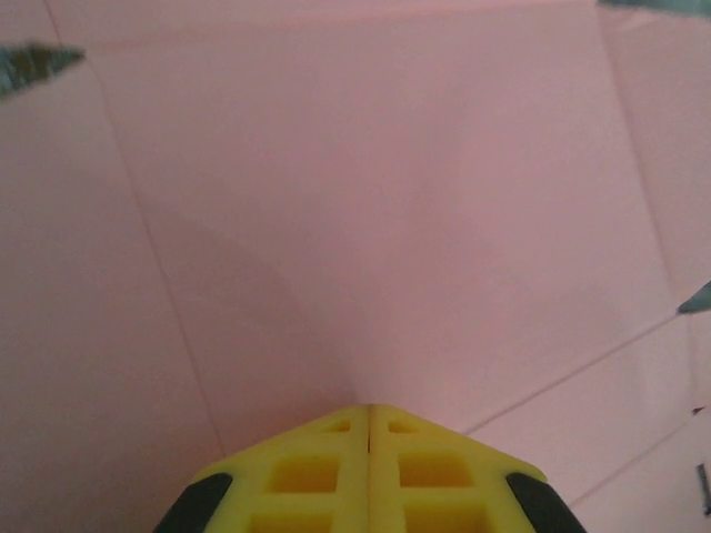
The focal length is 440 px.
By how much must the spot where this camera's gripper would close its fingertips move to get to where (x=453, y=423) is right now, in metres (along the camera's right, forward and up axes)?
(0.023, 0.020, -0.006)

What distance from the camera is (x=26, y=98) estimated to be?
0.079 m

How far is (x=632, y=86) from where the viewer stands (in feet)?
0.458

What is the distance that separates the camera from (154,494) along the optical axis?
8.7cm

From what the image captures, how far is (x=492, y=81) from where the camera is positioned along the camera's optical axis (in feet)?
0.389

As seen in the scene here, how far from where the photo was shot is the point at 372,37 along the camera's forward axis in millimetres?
105

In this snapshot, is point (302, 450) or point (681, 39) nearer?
point (302, 450)

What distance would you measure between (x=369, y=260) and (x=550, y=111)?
0.072 metres

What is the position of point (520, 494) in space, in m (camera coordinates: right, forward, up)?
(0.021, 0.057, -0.030)

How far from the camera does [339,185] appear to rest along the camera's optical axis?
0.333 feet

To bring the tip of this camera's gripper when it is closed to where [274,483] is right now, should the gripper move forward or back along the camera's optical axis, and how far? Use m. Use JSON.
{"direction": "back", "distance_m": 0.026}

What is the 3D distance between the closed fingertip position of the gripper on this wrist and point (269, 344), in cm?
2.8

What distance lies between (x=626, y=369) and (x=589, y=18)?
0.362 ft

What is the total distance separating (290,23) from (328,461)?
0.091m

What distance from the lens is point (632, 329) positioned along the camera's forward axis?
0.139 metres

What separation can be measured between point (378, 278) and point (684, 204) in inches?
4.70

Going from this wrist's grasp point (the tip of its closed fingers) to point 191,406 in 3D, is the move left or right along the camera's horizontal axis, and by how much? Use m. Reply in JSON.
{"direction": "left", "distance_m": 0.036}

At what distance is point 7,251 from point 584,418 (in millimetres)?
150

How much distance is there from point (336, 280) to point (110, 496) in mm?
62

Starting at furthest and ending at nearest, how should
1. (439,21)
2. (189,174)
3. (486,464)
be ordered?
(439,21) > (189,174) > (486,464)

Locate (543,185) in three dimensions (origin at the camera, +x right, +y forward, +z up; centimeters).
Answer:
(5.3, 12.5, 2.3)

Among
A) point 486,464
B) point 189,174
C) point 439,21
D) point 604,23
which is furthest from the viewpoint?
point 604,23

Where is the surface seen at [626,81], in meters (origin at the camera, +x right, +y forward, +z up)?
(0.085, 0.139, 0.060)

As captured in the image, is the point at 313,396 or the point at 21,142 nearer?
the point at 21,142

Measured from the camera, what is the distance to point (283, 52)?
97mm

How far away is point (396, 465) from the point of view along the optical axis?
2.62 inches
